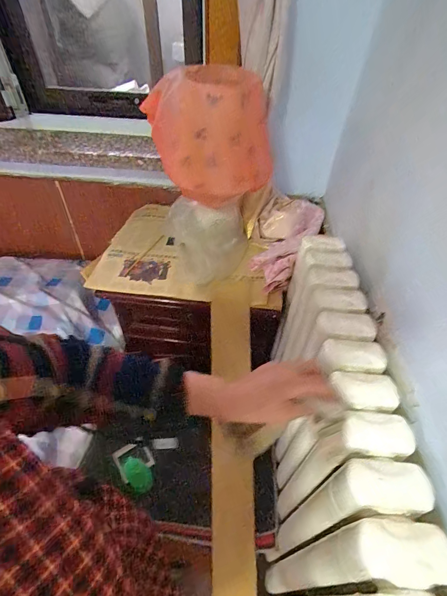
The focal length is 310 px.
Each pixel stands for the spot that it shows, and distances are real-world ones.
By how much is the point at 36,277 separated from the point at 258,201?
81.7 centimetres

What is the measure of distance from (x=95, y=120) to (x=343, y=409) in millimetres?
1077

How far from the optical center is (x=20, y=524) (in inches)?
6.85

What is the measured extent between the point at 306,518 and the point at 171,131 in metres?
0.871

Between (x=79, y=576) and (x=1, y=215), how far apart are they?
1.373 meters

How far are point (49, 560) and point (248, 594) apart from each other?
0.729 metres

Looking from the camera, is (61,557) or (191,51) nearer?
(61,557)

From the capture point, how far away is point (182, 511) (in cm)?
77.2

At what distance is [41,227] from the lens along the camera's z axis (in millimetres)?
1283

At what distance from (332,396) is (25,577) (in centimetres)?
32.3

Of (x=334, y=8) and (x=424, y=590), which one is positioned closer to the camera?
(x=424, y=590)

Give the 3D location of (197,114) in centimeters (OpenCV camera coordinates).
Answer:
(-5.7, -40.4, 68.8)

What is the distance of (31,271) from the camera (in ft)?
3.687

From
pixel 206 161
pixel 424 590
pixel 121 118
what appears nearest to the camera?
pixel 424 590

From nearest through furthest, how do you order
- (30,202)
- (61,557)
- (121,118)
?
(61,557) < (121,118) < (30,202)

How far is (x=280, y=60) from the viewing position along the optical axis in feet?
2.631

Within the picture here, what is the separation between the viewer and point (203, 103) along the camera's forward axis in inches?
25.70

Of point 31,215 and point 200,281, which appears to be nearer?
point 200,281

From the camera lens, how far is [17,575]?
0.168 metres

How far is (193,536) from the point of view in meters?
0.752

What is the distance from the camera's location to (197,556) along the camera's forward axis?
2.494ft

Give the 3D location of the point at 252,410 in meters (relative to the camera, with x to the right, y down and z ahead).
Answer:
(0.034, 0.135, 0.375)

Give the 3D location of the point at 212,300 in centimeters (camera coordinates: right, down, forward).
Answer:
(-2.7, 0.7, 80.1)
